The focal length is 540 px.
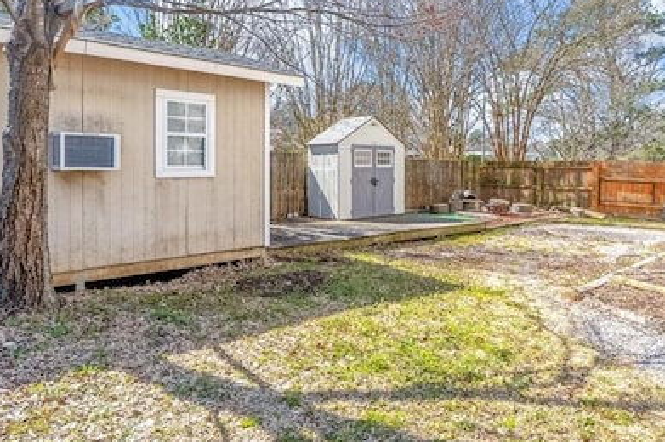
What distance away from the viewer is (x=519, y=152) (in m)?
15.8

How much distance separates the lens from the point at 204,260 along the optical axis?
21.1 feet

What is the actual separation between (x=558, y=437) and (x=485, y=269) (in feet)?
14.4

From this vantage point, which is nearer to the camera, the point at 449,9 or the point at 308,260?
the point at 449,9

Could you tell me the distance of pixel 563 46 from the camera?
14.6 metres

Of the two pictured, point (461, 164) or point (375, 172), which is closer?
point (375, 172)

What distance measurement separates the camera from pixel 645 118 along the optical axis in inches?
634

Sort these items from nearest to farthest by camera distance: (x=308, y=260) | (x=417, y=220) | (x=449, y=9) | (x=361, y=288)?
(x=449, y=9)
(x=361, y=288)
(x=308, y=260)
(x=417, y=220)

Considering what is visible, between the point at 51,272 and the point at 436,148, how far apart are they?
39.7 ft

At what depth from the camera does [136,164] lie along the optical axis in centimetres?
575

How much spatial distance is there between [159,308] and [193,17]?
999 cm

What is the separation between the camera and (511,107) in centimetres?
1553

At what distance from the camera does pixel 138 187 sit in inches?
228

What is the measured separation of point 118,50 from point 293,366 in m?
3.73

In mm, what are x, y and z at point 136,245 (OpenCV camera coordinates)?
(-2092, 248, 5834)

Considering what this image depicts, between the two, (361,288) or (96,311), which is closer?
(96,311)

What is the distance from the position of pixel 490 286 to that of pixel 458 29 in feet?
34.0

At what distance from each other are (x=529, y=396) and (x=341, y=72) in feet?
42.1

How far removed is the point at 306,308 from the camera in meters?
4.85

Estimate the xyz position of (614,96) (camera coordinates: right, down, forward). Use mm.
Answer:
(8569, -3807, 15823)

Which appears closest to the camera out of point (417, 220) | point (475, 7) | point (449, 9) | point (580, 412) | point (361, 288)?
point (580, 412)

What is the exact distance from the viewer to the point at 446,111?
15.1m

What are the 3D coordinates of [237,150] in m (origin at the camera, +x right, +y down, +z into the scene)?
(-1.18, -0.89, 6.65)
